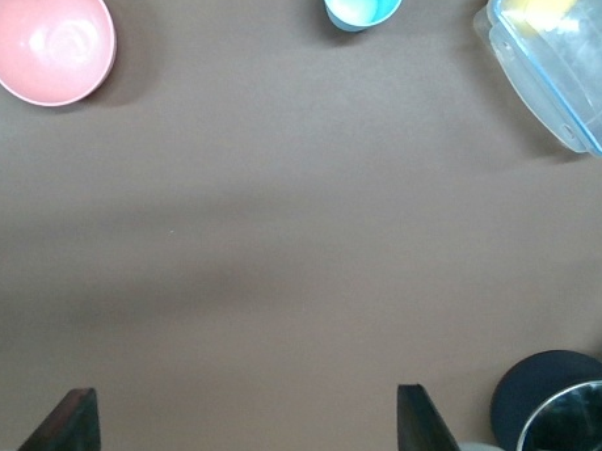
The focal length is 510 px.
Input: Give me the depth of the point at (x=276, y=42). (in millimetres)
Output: 540 millimetres
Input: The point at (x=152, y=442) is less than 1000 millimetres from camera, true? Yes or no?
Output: yes
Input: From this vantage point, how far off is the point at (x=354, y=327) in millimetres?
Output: 603 millimetres
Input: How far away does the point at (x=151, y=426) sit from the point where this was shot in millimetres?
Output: 623 millimetres
